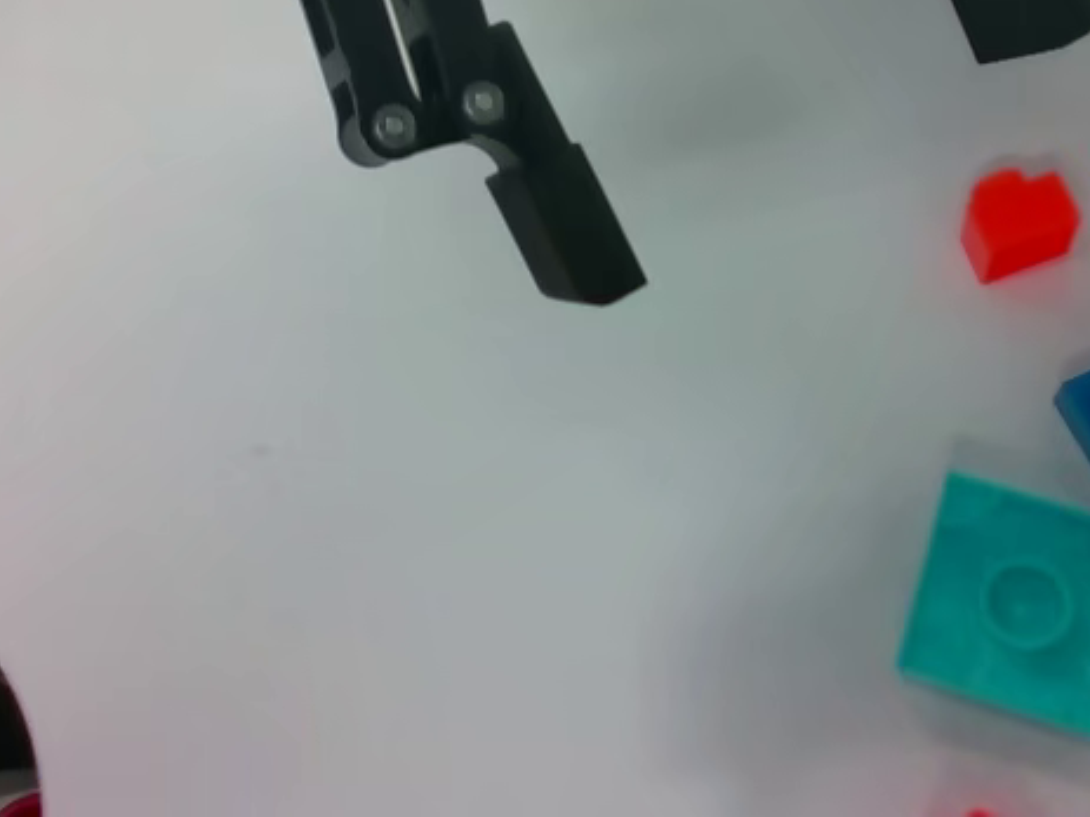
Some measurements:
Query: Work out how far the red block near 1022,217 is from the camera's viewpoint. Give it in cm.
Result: about 22.9 centimetres
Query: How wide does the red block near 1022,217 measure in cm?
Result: about 1.8 centimetres
